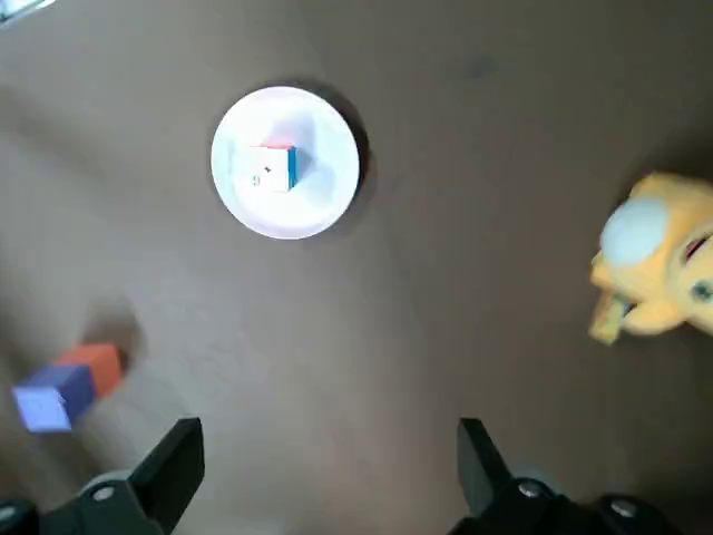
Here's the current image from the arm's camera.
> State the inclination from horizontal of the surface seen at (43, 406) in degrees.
6°.
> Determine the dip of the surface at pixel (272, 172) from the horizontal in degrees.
5°.
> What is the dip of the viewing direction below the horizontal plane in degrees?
72°.
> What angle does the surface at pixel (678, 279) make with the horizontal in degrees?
85°.
